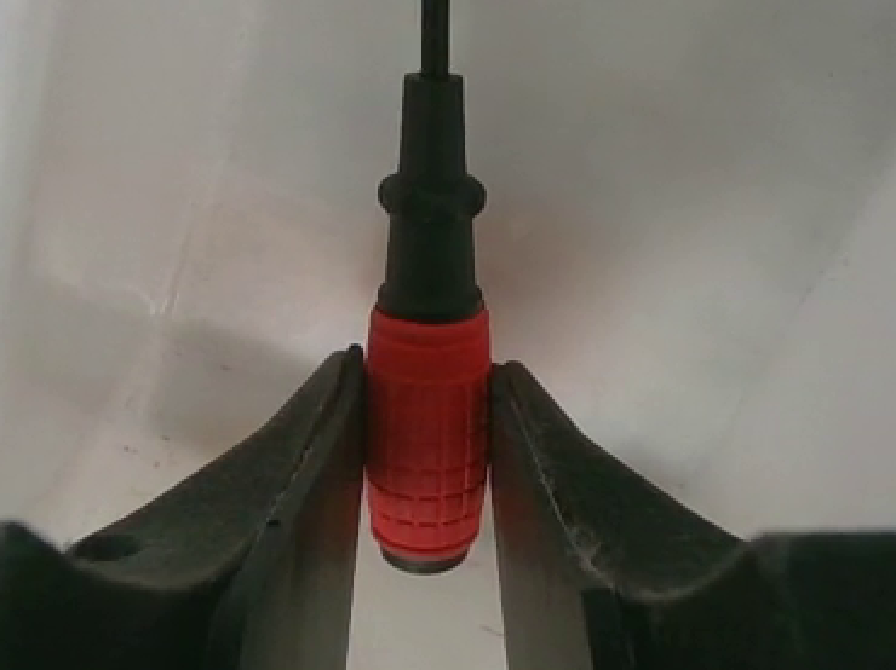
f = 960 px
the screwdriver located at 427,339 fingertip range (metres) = 0.02
